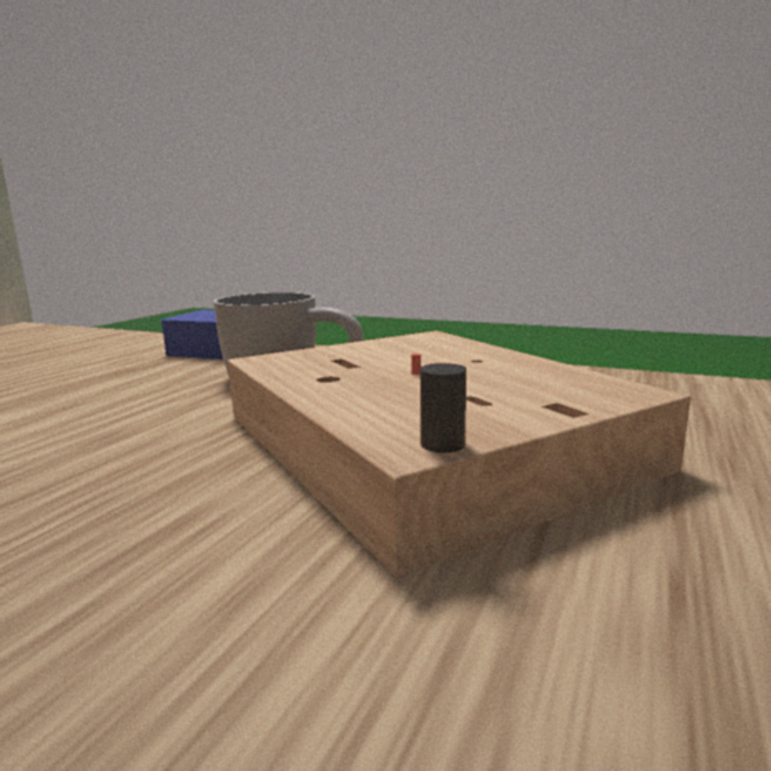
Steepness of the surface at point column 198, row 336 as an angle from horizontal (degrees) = 90
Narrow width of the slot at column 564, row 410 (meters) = 0.01
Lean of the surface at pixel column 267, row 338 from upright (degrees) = 3
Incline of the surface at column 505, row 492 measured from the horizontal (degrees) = 90
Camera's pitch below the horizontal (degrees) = 16
